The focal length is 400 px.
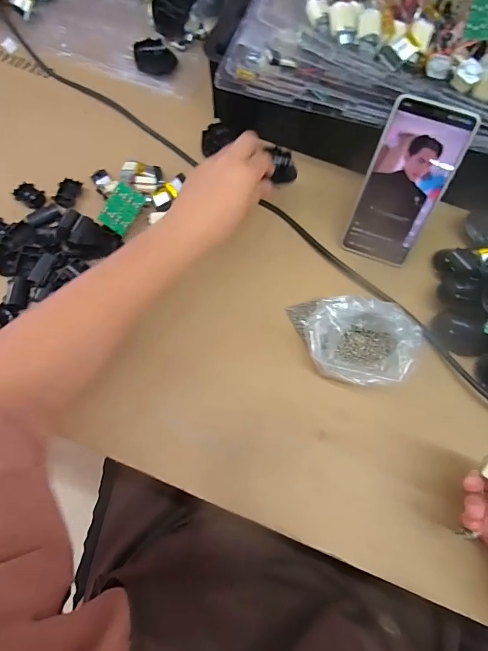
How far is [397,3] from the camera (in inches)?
14.95

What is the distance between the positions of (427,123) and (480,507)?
345 mm

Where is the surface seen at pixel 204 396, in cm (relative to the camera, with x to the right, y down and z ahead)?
(-4.2, 7.5, 42.5)

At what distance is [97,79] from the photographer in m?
0.569

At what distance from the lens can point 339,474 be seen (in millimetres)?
423

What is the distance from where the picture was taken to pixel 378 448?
432 mm

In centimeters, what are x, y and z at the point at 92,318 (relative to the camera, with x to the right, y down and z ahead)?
(-13.8, -0.7, 36.7)

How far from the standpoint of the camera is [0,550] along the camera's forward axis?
9.03 inches

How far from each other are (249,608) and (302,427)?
180 millimetres

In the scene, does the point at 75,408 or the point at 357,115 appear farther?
the point at 357,115

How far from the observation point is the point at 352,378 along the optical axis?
39.8 cm

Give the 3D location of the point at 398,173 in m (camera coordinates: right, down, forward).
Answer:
(0.160, -0.158, 0.418)

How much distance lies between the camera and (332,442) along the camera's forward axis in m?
0.430

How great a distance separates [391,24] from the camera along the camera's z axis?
0.372 m

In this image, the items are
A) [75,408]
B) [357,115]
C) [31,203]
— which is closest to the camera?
[75,408]

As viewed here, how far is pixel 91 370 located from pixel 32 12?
58.8 centimetres

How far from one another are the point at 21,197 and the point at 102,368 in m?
0.268

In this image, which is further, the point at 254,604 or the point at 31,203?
the point at 31,203

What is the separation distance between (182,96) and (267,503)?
1.757ft

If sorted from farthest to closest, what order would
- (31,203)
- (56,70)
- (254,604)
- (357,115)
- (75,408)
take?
1. (56,70)
2. (31,203)
3. (357,115)
4. (75,408)
5. (254,604)

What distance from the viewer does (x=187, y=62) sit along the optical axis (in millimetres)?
580

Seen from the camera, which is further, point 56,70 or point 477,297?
point 56,70

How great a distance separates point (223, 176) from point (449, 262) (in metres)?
0.275
